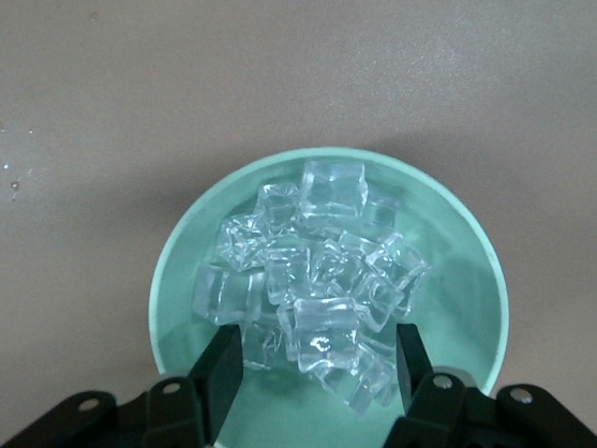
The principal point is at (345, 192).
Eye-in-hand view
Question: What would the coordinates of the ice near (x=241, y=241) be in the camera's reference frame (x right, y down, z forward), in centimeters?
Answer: (-4.4, 2.1, 17.4)

